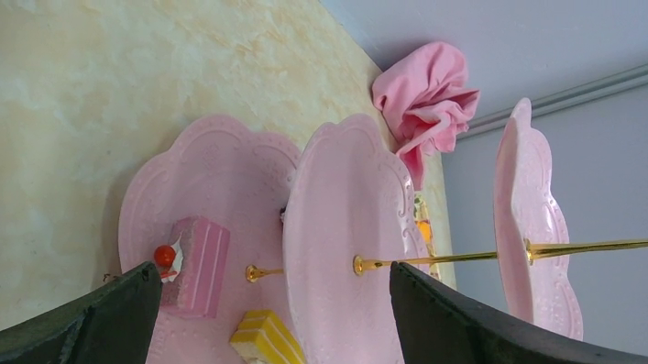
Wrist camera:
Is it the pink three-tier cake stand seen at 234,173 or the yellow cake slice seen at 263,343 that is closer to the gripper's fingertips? the yellow cake slice
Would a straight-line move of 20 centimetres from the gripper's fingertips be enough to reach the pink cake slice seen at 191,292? yes
